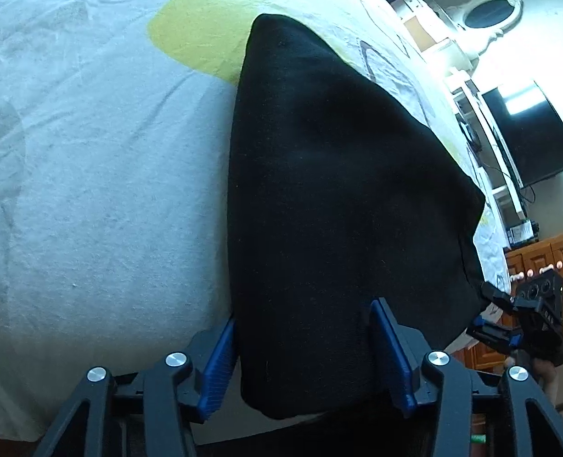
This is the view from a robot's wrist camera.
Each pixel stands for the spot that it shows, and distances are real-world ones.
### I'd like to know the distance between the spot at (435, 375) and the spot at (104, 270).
approx. 4.8 inches

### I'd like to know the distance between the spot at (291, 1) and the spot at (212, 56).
approx. 10.1 inches

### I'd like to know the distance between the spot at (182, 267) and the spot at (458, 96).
approx. 93.1 inches

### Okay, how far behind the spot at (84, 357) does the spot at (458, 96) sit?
approx. 63.9 inches

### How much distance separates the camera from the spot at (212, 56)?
approx. 7.1 inches

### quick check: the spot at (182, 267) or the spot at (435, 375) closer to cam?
the spot at (435, 375)

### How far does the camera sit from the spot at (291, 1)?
approx. 12.5 inches

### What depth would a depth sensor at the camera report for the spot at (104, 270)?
approx. 3.9 inches

